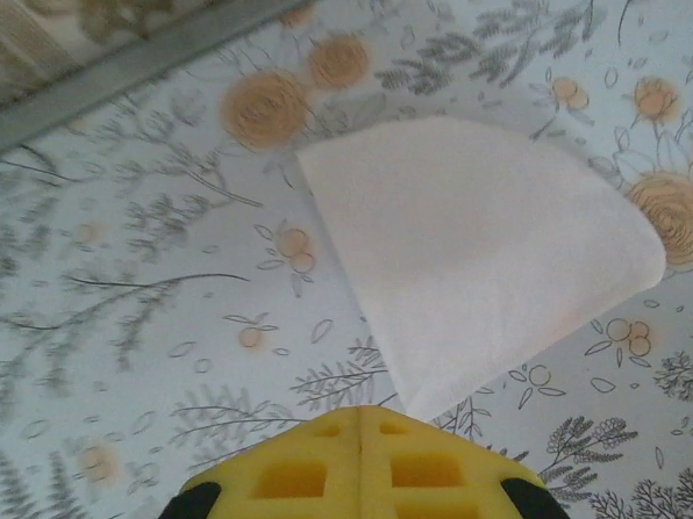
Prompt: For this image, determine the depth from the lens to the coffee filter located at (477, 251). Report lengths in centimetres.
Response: approx. 18.8 cm

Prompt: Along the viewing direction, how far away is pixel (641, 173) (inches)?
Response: approx. 7.5 in

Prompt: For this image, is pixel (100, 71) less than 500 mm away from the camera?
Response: yes

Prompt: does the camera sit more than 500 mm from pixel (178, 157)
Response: no

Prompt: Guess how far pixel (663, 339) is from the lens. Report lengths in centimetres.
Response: approx. 17.6 cm

